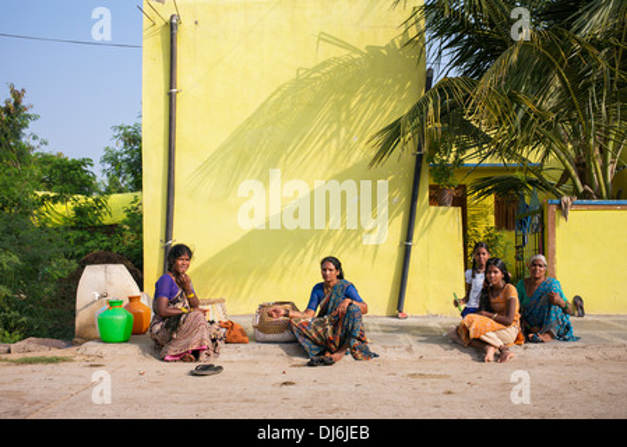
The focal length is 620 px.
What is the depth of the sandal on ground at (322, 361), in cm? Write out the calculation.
Edges: (307, 362), (334, 361)
Real size ≈ 26.2 cm
Apparent size = √((334 − 307)² + (362 − 361)²) = 27 px
Depth = focal length × real size / apparent size = 620 × 26.2 / 27 = 601.6 cm
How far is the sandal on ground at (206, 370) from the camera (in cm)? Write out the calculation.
Edges: (189, 371), (223, 368)
Real size ≈ 29.7 cm
Apparent size = √((223 − 189)² + (371 − 368)²) = 34 px
Depth = focal length × real size / apparent size = 620 × 29.7 / 34 = 541.6 cm
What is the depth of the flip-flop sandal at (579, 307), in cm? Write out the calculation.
Edges: (577, 295), (579, 317)
Real size ≈ 24.8 cm
Apparent size = √((579 − 577)² + (317 − 295)²) = 22 px
Depth = focal length × real size / apparent size = 620 × 24.8 / 22 = 698.9 cm
